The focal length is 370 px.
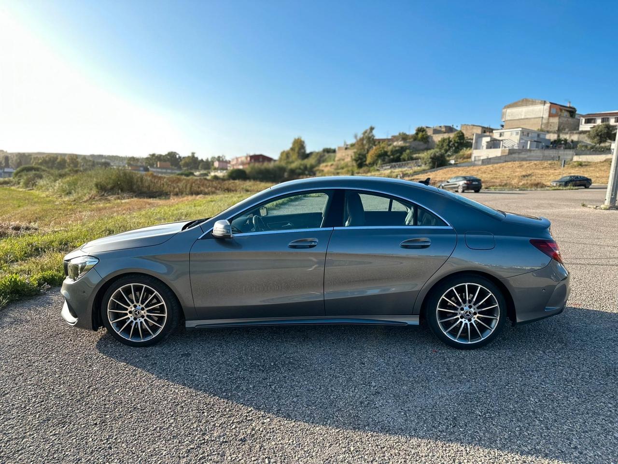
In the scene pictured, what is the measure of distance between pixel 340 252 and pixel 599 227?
10.7 m

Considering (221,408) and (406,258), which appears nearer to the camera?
(221,408)

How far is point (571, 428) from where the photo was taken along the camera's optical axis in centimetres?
243

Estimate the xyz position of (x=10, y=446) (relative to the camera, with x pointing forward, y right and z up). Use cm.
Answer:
(232, -187, -134)

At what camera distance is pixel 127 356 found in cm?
340

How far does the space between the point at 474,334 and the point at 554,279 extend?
87cm

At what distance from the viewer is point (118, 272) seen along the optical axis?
11.3 ft

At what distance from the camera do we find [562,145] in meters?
72.7

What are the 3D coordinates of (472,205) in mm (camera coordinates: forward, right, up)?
(3660, 1611, 259)

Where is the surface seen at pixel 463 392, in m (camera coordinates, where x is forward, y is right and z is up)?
(2.82, 1.17, -1.22)

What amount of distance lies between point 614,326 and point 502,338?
134 centimetres

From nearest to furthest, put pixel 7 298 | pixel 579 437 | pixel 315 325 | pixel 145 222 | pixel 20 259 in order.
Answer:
pixel 579 437 → pixel 315 325 → pixel 7 298 → pixel 20 259 → pixel 145 222

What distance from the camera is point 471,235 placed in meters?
3.42

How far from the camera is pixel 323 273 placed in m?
3.39

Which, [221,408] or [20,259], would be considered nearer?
[221,408]

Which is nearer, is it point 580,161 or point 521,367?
point 521,367

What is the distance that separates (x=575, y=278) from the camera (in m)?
5.73

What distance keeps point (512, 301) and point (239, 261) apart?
2.55 metres

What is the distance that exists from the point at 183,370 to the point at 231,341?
59 cm

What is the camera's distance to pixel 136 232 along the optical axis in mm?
4004

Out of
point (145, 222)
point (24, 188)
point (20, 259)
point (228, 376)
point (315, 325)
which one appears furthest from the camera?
point (24, 188)

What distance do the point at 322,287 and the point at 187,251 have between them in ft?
4.22

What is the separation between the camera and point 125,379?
3.03 meters
